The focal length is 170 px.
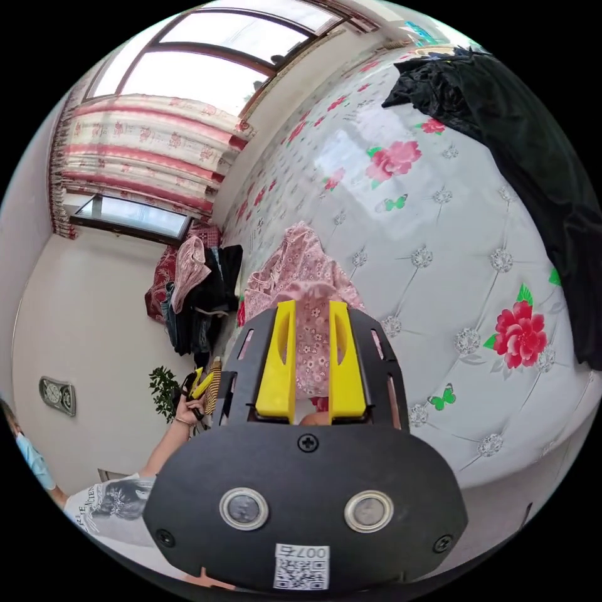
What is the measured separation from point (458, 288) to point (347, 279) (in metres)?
0.193

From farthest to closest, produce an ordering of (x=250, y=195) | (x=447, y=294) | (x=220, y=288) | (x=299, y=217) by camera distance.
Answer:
1. (x=250, y=195)
2. (x=220, y=288)
3. (x=299, y=217)
4. (x=447, y=294)

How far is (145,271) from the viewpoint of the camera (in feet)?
5.105

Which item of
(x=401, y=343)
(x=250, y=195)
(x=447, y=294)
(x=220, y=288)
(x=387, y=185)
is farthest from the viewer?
(x=250, y=195)

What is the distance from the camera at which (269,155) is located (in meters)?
1.144

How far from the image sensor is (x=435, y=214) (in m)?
0.209

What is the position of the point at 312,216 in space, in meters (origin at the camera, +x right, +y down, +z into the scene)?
(0.035, -0.266, 0.475)

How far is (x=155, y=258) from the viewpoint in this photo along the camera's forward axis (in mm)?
1671

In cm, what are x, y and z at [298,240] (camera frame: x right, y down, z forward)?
(-0.5, -17.5, 43.7)

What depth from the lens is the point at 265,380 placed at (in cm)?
7.0

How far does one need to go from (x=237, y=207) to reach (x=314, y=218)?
56.28 inches

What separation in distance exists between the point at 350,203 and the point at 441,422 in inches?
17.80

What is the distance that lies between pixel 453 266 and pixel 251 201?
4.325 ft

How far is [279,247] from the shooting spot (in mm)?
552

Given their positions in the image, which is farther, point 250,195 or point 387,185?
point 250,195

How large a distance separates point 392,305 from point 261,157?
5.713 ft

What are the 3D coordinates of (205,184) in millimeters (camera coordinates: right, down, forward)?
(-891, -1149, 1265)

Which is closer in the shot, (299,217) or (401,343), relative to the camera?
(401,343)

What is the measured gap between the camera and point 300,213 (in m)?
0.536

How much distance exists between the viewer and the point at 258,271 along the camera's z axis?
2.194 feet

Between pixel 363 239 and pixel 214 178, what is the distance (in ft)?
5.538

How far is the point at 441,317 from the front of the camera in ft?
0.630

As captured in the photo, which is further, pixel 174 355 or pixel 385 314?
pixel 174 355
